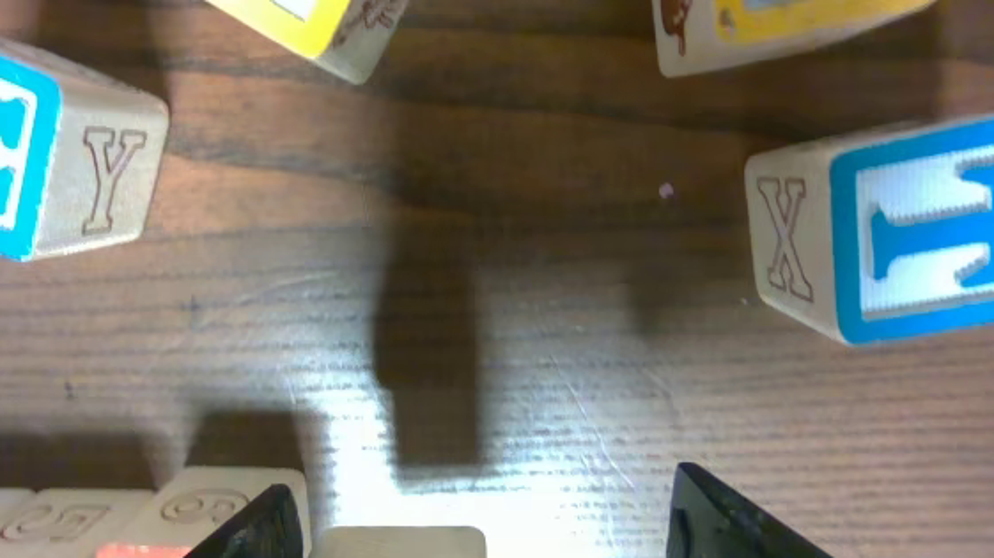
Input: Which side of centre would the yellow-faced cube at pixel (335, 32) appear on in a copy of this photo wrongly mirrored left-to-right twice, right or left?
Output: left
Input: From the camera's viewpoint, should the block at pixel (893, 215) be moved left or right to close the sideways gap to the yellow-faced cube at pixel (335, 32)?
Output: left
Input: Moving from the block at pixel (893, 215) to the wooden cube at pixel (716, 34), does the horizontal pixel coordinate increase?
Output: no
